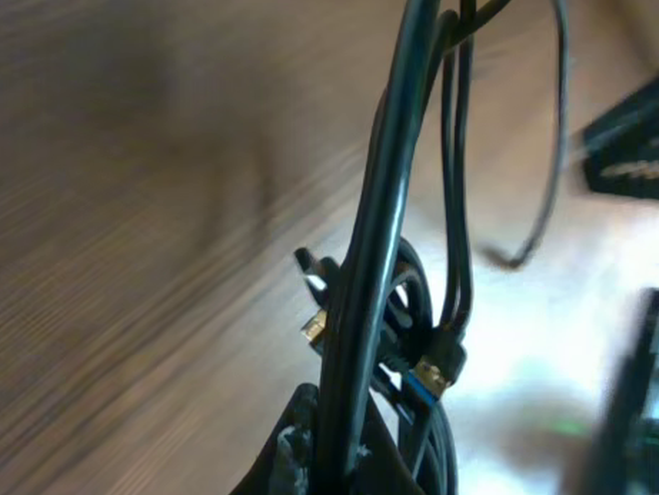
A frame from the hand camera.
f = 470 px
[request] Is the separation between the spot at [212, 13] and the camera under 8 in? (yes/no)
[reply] no
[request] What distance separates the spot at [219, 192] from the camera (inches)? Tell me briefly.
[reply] From the viewpoint of this photo, the spot at [219, 192] is 9.9 in away.
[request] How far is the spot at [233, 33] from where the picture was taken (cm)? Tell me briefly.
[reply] The spot at [233, 33] appears at a camera distance of 27.7 cm.
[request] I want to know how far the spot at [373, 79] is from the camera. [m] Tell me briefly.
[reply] From the viewpoint of this photo, the spot at [373, 79] is 0.332 m away.
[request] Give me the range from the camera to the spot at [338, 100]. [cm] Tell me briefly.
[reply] The z-distance from the camera to the spot at [338, 100] is 31.1 cm.
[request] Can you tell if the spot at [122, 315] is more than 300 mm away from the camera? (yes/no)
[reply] no
